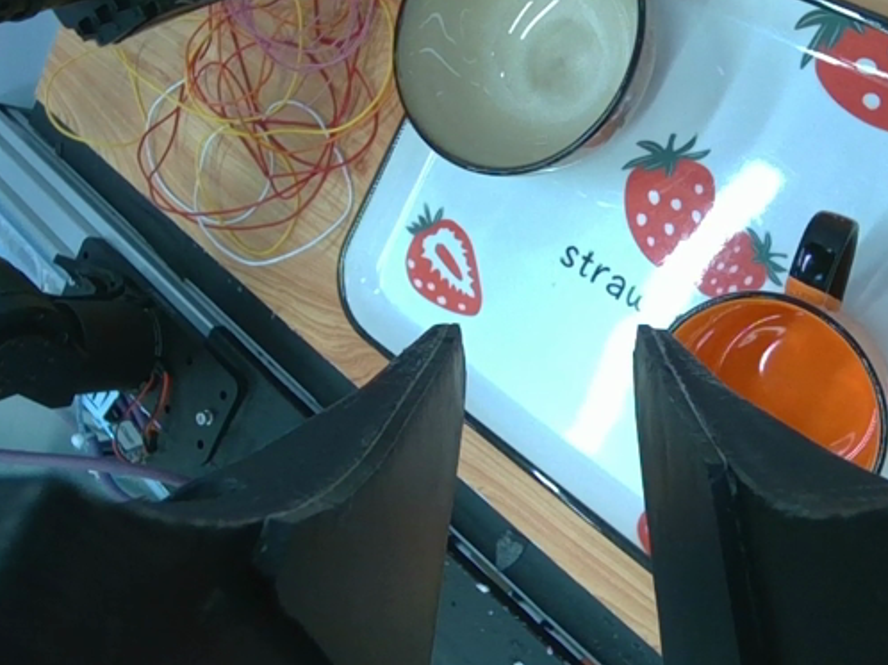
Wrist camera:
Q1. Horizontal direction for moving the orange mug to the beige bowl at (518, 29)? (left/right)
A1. left

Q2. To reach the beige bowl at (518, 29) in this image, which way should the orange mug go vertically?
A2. up

